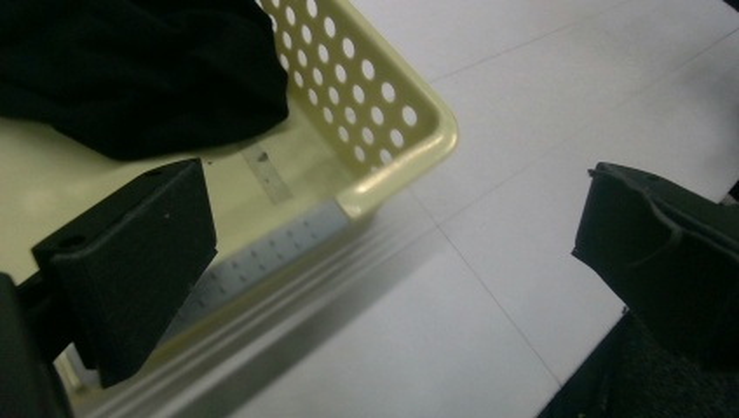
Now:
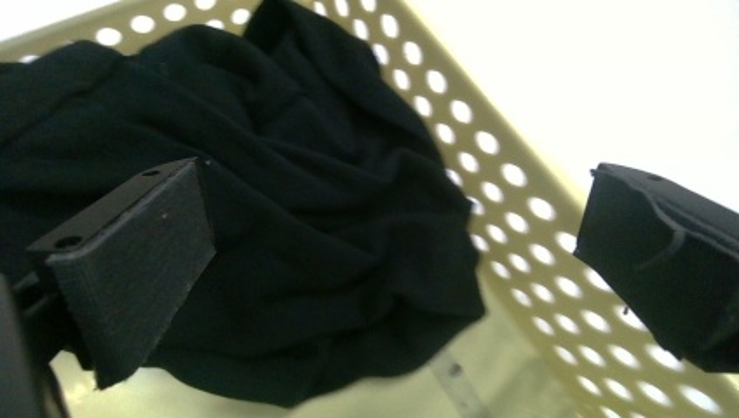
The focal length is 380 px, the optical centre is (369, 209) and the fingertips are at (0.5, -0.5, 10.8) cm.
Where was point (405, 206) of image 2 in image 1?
[211, 7]
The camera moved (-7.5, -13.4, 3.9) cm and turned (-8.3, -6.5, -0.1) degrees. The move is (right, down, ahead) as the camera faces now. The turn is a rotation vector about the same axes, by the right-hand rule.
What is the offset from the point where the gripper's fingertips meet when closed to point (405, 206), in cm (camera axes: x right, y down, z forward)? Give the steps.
In image 1: (211, 7)
Lens distortion: small
With the camera's turn undone = (211, 7) rotated by (8.3, 6.5, 0.1) degrees = (248, -60)
Shift in y = -60 - 206 = -266 px
Pixels from centre = -60 - 209 = -269 px
Depth = (focal length * move down - pixels from centre * move ahead) / shift = (380 * (-13.4) - (-269) * 3.9) / (-266) = (-5092 - (-1049.1)) / (-266) = -4042.9 / (-266) = 15.2 cm
Right of the camera = (x - centre x) * depth / focal length = (405 - 369) * 15.2 / 380 = 1.4 cm
Down from the camera = (y - centre y) * depth / focal length = (206 - 209) * 15.2 / 380 = -0.1 cm
From the fingertips = (right, down, depth) - fingertips = (1.4, -0.1, 15.2) - (0.5, -0.5, 10.8) = (0.9, 0.4, 4.4) cm
Is that point where the fingertips would close? no
